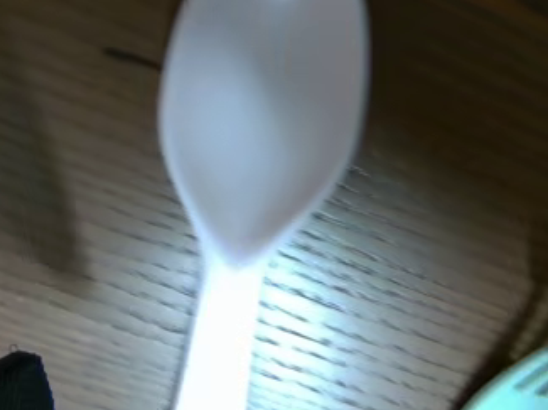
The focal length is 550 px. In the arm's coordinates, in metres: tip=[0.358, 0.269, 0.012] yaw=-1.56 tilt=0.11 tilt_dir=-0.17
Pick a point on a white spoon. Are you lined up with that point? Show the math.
White spoon: pixel (263, 81)
Going straight down, the gripper lands at: (289, 315)
Gap right in the picture ~ -0.004 m
Gap up in the picture ~ 0.049 m
Picture right, in the arm's axes = (cos(yaw), sin(yaw)) = (cos(-1.56), sin(-1.56)) = (0.011, -1.000)
Picture up, in the arm's axes = (-sin(yaw), cos(yaw)) = (1.000, 0.011)
Move = gap right * picture right + gap up * picture up = -0.004 * (0.011, -1.000) + 0.049 * (1.000, 0.011) = (0.049, 0.005) m
Target = tip + move = (0.358, 0.269) + (0.049, 0.005) = (0.407, 0.274) m
Length of the move = sqrt(0.049**2 + 0.005**2) = 0.049 m
Lined up (within 0.02 m)? 0.049 >= 0.02, so no
